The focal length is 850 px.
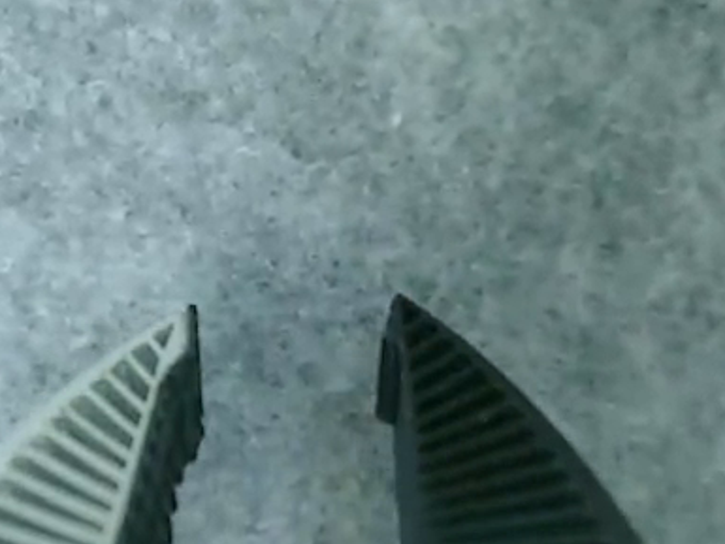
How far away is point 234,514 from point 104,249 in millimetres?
46

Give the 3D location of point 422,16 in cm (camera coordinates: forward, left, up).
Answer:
(11.6, -0.8, 3.5)

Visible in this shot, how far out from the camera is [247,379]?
0.416ft

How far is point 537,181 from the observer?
12.4cm

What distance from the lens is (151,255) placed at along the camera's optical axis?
0.120m

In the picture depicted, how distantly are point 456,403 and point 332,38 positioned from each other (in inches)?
2.04

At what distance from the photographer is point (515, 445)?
0.307ft

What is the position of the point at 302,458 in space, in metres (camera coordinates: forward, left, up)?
(0.131, 0.009, -0.028)

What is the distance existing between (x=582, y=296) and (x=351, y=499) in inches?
1.85

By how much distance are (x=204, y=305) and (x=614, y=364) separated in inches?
2.46

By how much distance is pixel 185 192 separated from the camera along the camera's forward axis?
0.388 ft

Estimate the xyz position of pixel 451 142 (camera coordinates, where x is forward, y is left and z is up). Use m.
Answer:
(0.121, -0.013, 0.018)

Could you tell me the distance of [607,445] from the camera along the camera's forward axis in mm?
137

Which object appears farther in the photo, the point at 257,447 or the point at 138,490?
the point at 257,447

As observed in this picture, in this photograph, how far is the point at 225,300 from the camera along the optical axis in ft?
0.404

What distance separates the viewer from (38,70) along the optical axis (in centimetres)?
11.2

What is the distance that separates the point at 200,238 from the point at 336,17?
0.119ft

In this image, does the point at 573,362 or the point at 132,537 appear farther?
the point at 573,362

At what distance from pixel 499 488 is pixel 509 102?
5.7cm

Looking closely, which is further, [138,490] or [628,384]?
[628,384]

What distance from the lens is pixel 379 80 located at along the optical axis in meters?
0.118
